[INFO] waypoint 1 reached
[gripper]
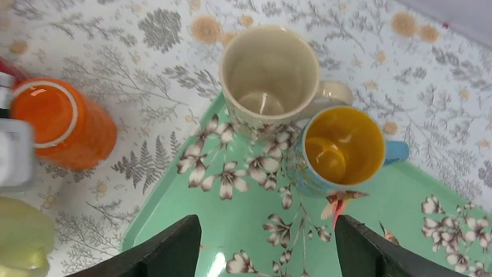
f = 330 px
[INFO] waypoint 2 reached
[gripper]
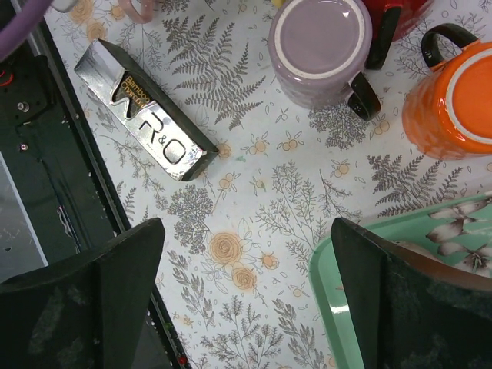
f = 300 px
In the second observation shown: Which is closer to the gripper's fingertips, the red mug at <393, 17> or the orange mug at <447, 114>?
the orange mug
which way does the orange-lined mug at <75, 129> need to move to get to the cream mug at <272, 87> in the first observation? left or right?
right
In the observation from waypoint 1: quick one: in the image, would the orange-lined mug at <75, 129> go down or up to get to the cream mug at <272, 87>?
up
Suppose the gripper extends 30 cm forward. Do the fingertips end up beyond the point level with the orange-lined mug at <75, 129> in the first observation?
yes
